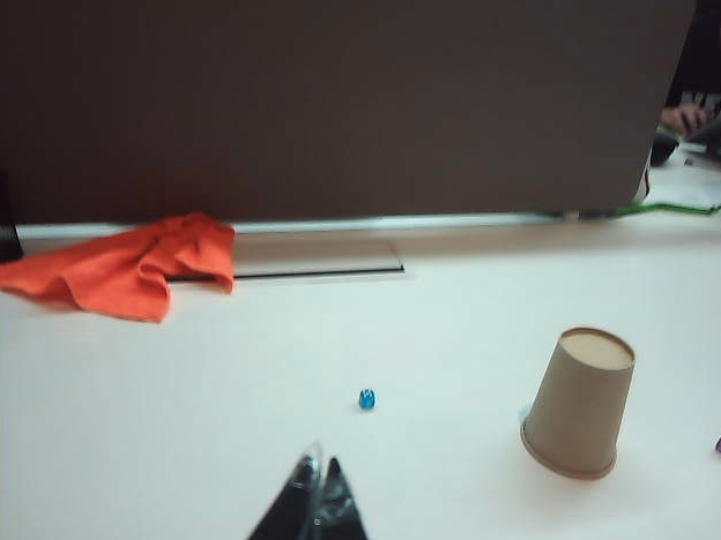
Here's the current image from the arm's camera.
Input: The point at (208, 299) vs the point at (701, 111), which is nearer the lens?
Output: the point at (208, 299)
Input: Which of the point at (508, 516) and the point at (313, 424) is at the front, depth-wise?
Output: the point at (508, 516)
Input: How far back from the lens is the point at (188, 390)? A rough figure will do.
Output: 458 mm
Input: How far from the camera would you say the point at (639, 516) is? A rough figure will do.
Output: 367 mm
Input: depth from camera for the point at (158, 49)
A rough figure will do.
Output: 600 mm
